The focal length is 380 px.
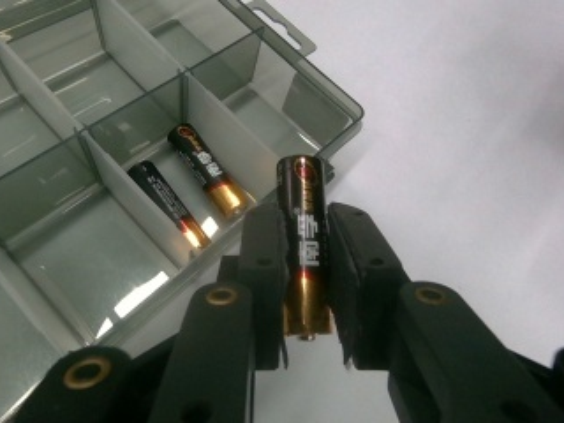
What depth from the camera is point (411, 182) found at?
8.47 inches

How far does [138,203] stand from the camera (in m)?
0.140

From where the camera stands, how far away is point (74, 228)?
0.523 ft

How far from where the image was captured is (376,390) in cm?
16.6

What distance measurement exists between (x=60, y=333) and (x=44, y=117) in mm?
102

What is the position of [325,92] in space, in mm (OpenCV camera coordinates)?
(20, -56, 180)

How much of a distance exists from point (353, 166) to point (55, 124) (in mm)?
146

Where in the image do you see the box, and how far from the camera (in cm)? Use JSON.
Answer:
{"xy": [337, 97], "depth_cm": 17.6}

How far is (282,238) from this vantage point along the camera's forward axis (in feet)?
0.270

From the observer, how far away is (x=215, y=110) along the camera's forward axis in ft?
0.521

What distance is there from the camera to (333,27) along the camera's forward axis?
0.251 metres

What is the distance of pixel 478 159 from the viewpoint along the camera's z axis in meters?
0.235

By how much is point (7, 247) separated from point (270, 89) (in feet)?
0.466

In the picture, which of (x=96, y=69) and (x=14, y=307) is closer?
(x=14, y=307)

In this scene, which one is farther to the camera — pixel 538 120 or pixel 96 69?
pixel 538 120

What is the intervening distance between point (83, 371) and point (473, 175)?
8.98 inches

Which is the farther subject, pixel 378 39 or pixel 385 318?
pixel 378 39

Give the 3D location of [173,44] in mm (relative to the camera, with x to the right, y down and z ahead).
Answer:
(-61, -94, 213)
